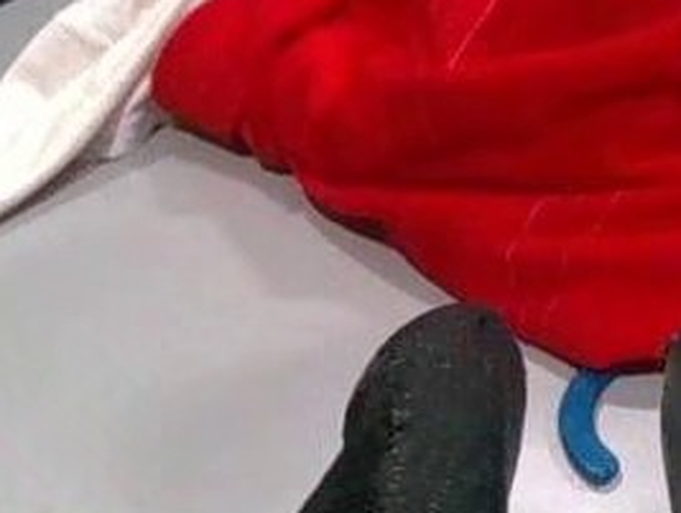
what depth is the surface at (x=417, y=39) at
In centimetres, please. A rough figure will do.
29 centimeters

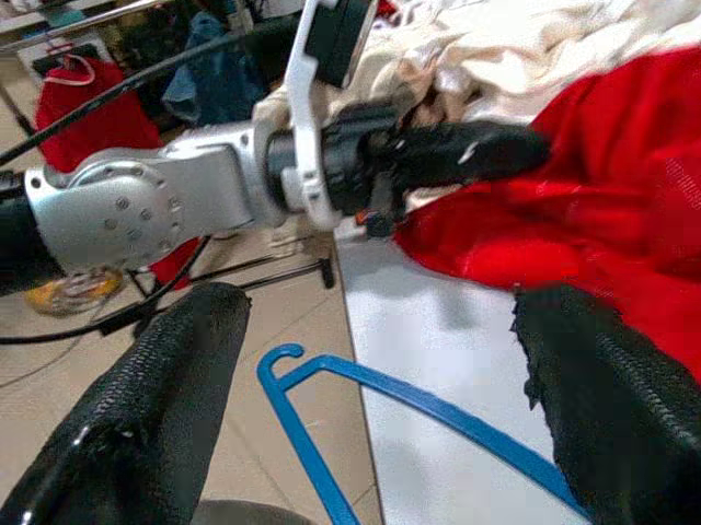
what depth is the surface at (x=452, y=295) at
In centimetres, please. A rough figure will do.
23 centimeters

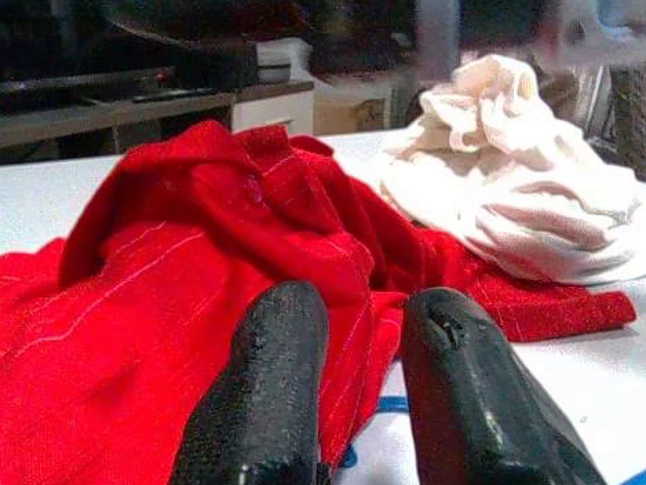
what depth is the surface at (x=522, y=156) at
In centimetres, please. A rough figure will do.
37 centimeters

